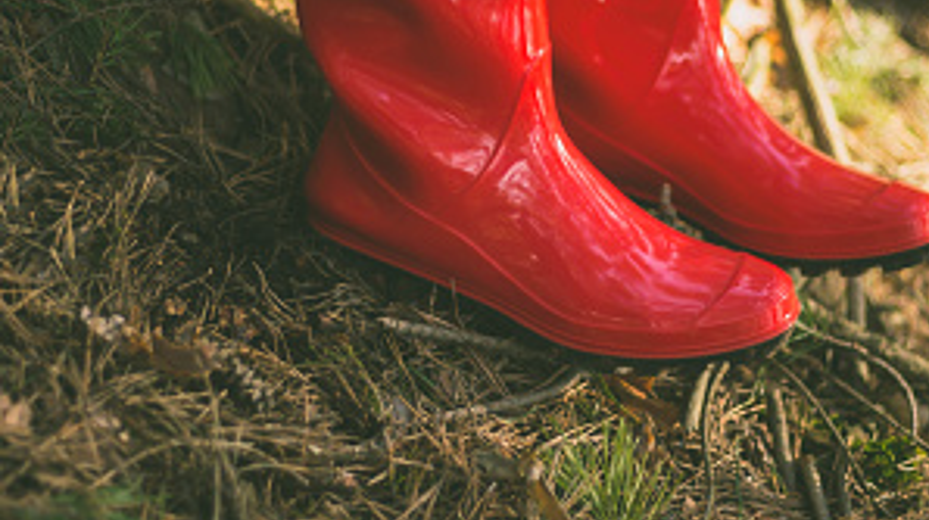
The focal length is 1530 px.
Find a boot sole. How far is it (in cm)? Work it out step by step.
Position in the image: (547, 334)
Opposite edges: (310, 222), (759, 359)
Apparent span = √((759 - 310)² + (359 - 222)²) = 469 px
Real span ≈ 24.2 cm
Distance = focal length × real span / apparent span = 1530 × 24.2 / 469 = 78.9 cm
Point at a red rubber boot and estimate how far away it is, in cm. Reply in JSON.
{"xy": [469, 26], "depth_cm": 77.4}
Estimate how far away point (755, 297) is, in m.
0.79
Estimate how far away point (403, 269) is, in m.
0.80
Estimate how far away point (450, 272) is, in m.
0.80
